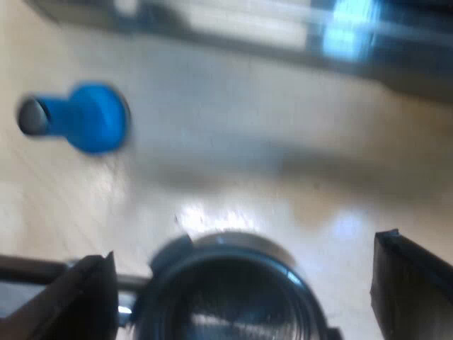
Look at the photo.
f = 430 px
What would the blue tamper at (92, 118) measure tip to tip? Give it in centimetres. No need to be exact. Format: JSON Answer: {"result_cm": 7}
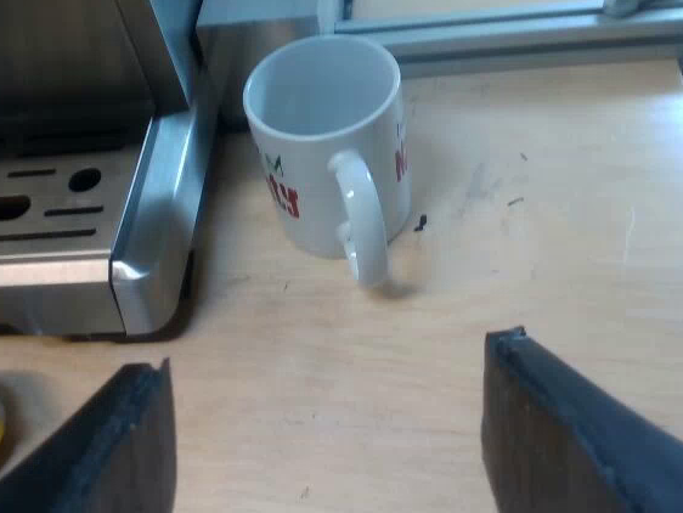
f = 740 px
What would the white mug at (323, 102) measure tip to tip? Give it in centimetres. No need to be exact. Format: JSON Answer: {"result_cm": 12}
